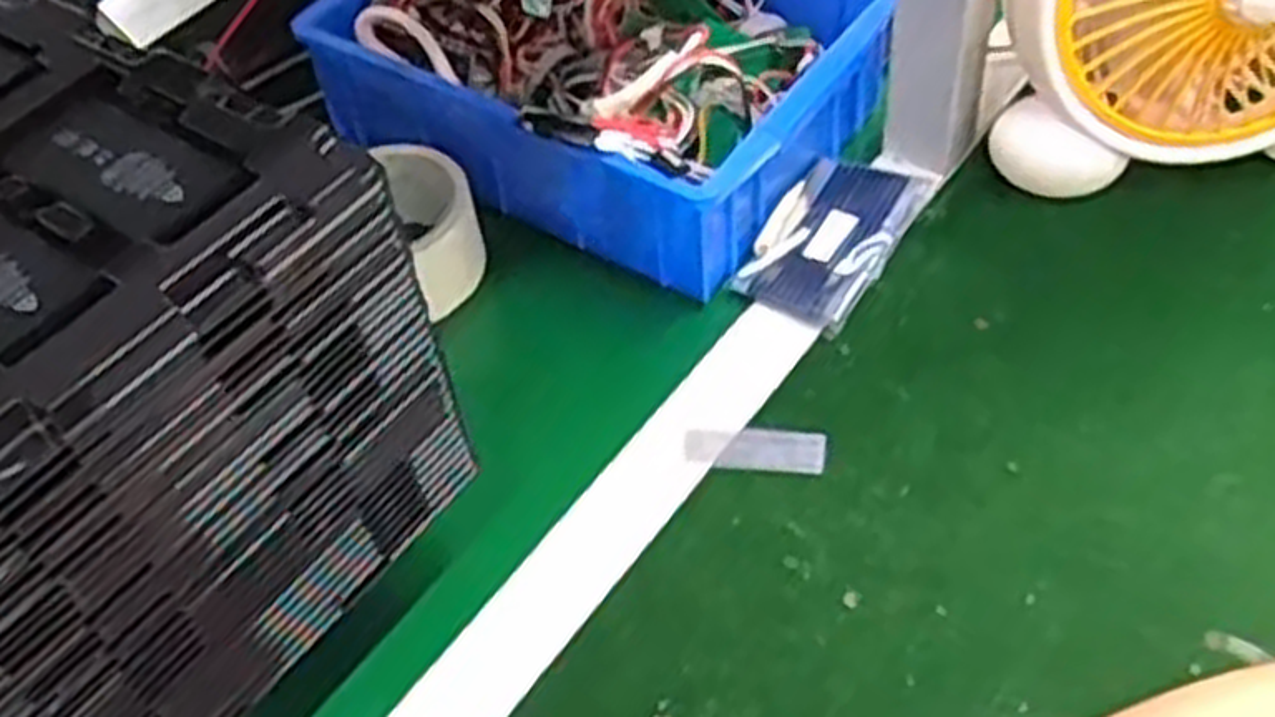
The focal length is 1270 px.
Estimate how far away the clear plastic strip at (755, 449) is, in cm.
60.2
